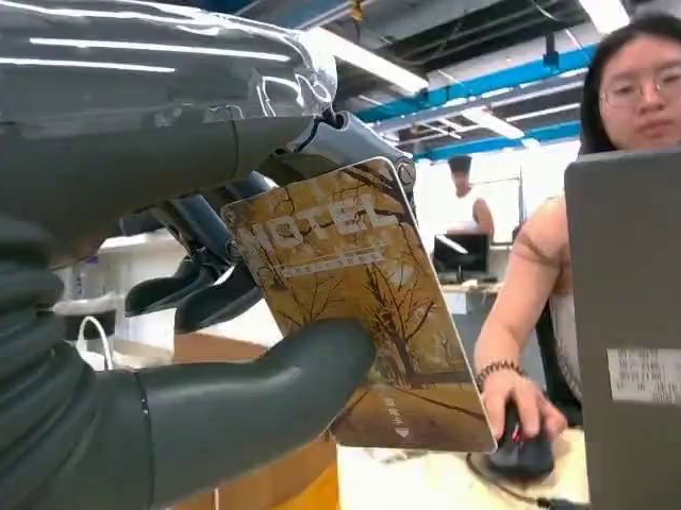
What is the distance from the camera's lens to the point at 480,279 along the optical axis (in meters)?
2.84

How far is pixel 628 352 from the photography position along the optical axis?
0.663 feet

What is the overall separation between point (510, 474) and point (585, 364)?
238mm

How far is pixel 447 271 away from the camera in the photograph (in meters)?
3.06

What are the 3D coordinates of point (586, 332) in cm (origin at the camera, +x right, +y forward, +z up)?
(11.9, 21.0, -3.7)

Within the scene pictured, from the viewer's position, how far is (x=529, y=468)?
1.299 feet

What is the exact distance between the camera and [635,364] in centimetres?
20.2

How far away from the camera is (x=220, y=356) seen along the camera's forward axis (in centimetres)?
36.4

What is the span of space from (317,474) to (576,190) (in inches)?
8.21

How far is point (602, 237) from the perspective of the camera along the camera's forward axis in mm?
195

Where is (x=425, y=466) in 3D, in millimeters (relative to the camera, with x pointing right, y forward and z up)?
(80, 425, -202)

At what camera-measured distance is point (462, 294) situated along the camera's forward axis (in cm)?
268.9

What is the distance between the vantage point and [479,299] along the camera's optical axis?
8.723 feet

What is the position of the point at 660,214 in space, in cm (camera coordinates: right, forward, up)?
(13.6, 18.3, 1.8)
